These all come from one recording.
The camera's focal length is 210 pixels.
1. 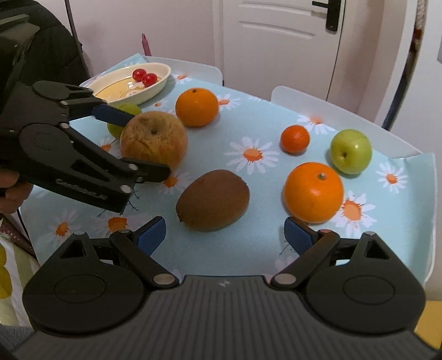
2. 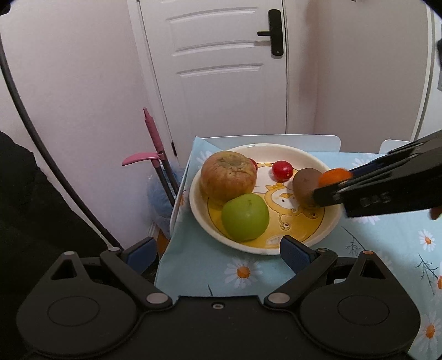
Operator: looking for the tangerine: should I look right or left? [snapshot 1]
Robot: right
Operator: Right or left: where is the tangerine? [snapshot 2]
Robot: right
